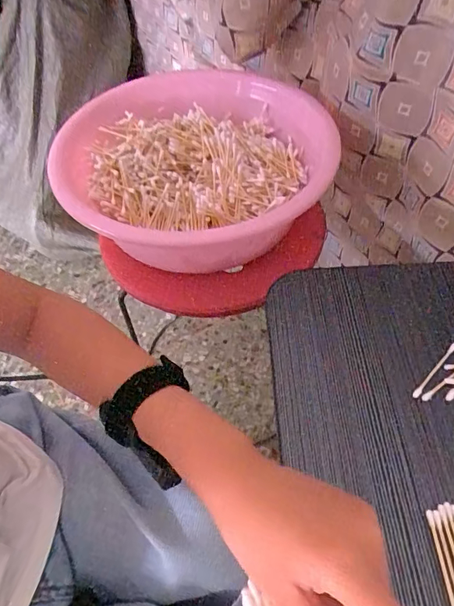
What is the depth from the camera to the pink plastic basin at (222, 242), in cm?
57.3
